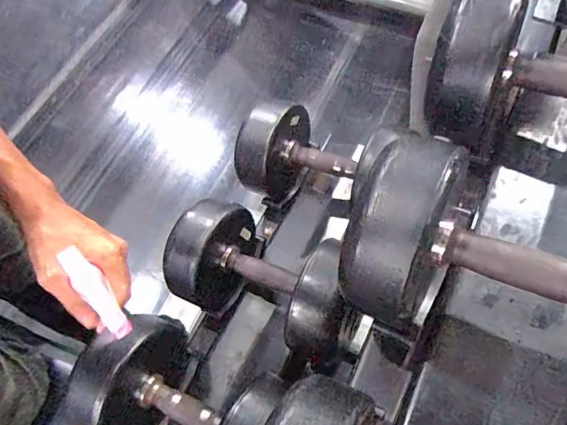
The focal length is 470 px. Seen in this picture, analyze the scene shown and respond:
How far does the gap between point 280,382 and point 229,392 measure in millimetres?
141

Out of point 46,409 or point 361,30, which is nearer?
point 46,409

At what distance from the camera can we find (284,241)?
0.835 metres

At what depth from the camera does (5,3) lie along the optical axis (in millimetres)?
2110

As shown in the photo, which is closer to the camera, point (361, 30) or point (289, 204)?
point (289, 204)

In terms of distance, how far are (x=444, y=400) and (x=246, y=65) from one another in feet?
5.306

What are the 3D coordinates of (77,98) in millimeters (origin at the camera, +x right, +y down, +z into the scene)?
(-819, -452, 1860)

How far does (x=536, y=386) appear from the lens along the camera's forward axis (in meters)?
0.375

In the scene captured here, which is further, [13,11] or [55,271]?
[13,11]

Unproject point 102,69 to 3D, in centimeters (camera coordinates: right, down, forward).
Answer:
(-74.2, -58.9, 192.4)

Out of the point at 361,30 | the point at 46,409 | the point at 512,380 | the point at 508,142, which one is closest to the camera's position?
the point at 512,380

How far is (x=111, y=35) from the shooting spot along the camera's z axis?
6.436ft

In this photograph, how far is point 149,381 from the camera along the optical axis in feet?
2.035

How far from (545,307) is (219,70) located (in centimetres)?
163.4

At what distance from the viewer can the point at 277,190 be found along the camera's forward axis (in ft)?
2.733

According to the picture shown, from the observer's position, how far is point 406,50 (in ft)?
5.556

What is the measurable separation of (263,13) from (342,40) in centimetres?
34.7

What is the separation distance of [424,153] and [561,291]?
14.4 centimetres

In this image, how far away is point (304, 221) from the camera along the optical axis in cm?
82.7

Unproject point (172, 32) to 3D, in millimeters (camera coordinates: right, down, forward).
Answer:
(-453, -734, 1912)

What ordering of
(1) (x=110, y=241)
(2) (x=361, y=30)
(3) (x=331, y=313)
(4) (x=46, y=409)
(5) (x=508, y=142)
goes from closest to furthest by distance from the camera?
(1) (x=110, y=241) → (5) (x=508, y=142) → (3) (x=331, y=313) → (4) (x=46, y=409) → (2) (x=361, y=30)

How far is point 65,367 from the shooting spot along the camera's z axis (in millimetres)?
808

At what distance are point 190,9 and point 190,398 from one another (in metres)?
1.742
